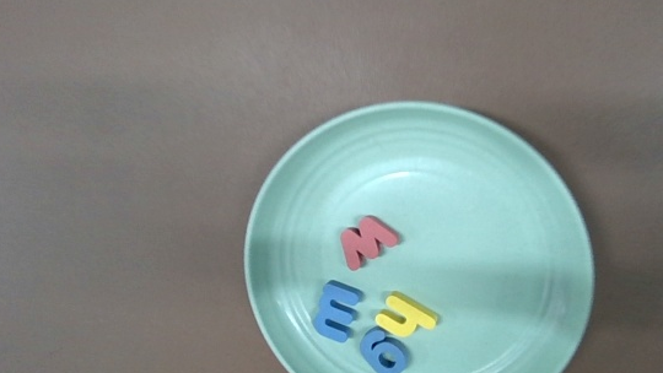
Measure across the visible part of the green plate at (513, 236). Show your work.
Actual span ≈ 19.9 cm
Edge pixels: (276, 355), (561, 179)
Span in pixels = √((561 − 276)² + (355 − 179)²) = 335 px
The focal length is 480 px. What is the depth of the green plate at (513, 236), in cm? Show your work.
Distance = focal length × actual span ÷ span in pixels = 480 × 19.9 ÷ 335 = 28.5 cm
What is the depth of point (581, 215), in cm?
27.1
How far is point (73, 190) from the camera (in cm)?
32.8
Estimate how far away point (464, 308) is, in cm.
29.2
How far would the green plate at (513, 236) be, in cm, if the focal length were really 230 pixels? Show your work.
Distance = focal length × actual span ÷ span in pixels = 230 × 19.9 ÷ 335 = 13.7 cm
